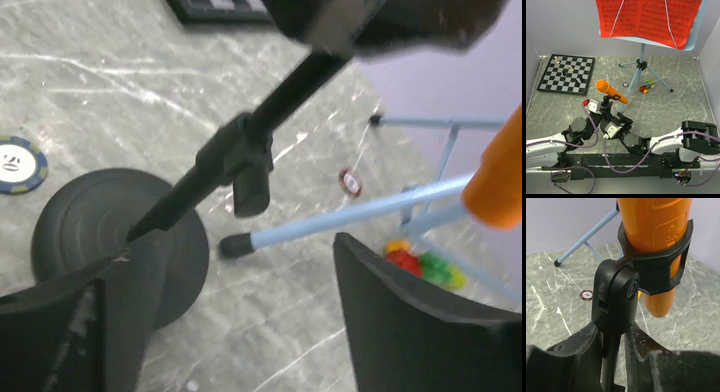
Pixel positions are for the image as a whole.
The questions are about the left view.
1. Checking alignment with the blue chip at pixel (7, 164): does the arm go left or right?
Left.
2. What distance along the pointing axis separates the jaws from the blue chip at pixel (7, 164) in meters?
About 0.072 m.
